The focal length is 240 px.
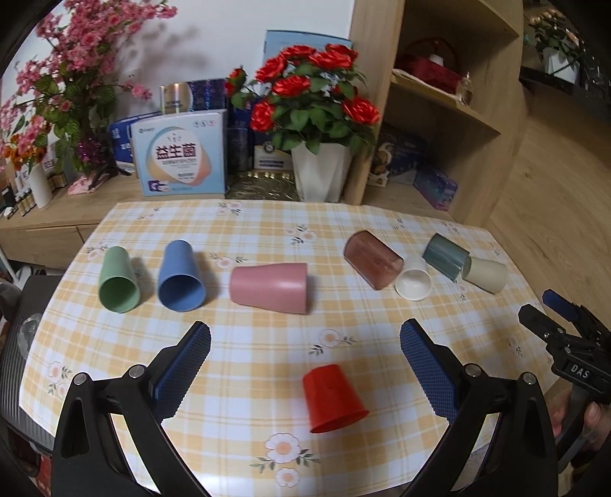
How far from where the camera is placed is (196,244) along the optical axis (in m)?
0.42

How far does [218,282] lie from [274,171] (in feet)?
1.70

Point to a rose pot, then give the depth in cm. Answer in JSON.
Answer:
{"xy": [319, 172], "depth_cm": 54.3}

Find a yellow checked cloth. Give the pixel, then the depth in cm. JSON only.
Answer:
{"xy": [248, 344], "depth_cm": 29.1}

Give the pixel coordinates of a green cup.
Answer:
(117, 280)

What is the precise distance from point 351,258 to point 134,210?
1.764ft

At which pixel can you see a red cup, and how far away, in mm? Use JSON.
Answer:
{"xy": [332, 398], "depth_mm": 201}

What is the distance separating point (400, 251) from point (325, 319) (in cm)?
25.1

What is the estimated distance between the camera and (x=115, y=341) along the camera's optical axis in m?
0.24

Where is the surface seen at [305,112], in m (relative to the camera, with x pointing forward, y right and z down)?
(0.377, 0.002, -0.261)

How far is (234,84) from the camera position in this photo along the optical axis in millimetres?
425

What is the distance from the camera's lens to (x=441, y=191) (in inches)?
27.56

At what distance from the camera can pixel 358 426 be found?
221 mm

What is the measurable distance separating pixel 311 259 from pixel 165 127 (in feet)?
1.66

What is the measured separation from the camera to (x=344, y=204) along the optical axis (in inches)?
23.01

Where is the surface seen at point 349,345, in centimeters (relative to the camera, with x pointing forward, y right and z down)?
(30.8, 6.4, 12.7)

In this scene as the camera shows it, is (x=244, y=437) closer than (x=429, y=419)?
Yes

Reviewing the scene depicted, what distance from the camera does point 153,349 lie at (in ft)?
0.83

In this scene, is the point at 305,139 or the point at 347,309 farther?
the point at 305,139

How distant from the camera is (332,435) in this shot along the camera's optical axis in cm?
21.1

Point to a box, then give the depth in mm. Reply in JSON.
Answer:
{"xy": [181, 155], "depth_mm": 530}
